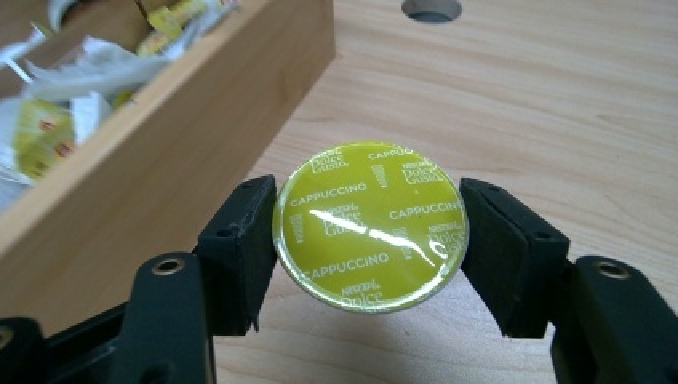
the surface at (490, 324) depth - 15 centimetres
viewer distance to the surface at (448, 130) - 21 centimetres
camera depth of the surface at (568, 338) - 7 centimetres
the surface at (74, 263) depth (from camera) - 12 centimetres
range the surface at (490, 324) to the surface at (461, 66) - 18 centimetres
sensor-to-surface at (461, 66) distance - 25 centimetres
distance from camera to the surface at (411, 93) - 23 centimetres
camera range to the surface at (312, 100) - 23 centimetres
